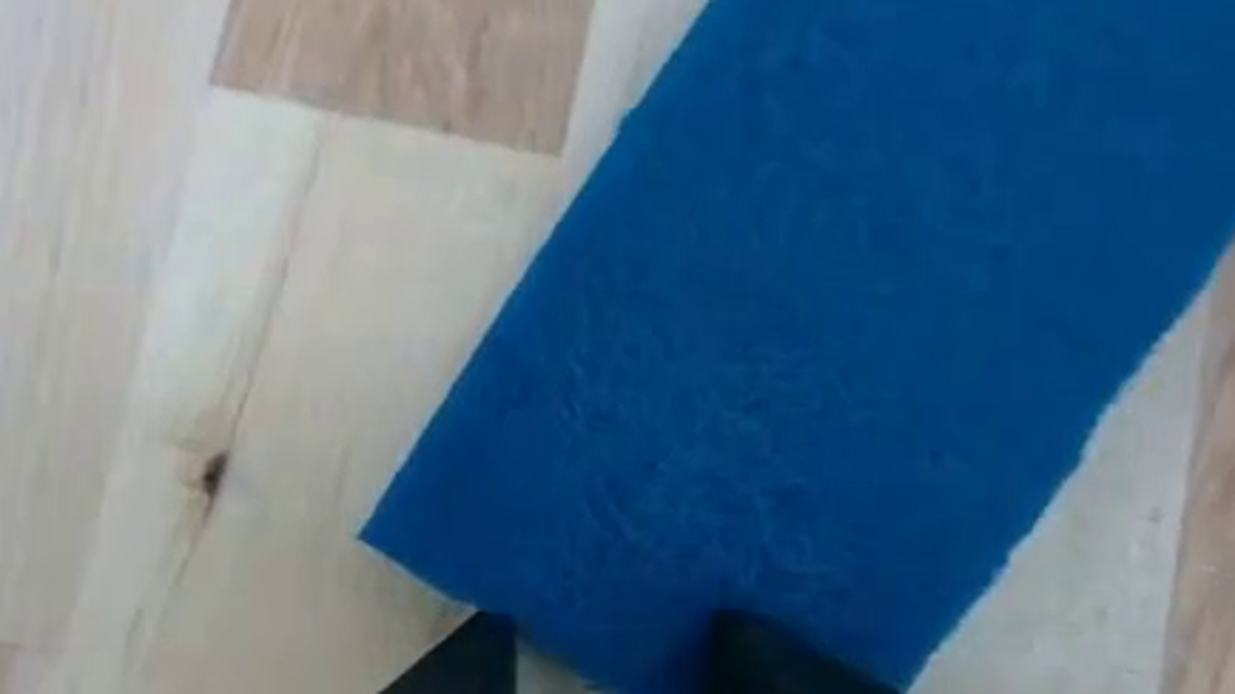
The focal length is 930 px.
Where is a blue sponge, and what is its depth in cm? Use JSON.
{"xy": [940, 169], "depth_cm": 10.3}
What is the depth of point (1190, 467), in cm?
11.3
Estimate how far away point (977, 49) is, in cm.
10.2
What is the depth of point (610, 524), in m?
0.103
